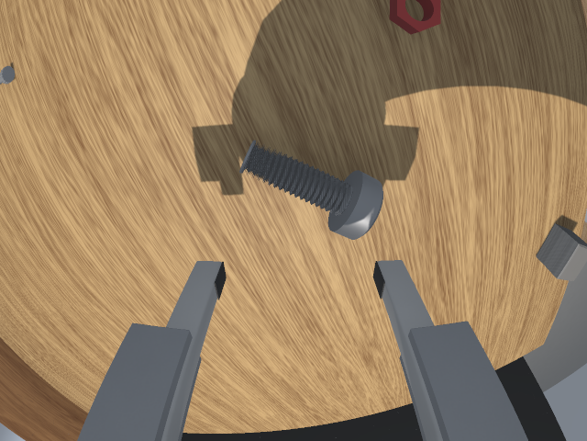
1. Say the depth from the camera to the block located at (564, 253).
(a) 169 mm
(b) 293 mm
a
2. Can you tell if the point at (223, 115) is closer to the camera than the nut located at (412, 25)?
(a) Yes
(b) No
b
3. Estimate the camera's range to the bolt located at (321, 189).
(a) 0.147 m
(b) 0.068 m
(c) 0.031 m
a
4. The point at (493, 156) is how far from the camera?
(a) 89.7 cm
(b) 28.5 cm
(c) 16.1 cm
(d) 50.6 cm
c
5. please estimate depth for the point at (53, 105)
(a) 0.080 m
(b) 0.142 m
b
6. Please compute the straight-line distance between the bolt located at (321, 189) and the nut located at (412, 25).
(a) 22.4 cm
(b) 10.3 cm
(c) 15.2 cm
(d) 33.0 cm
b
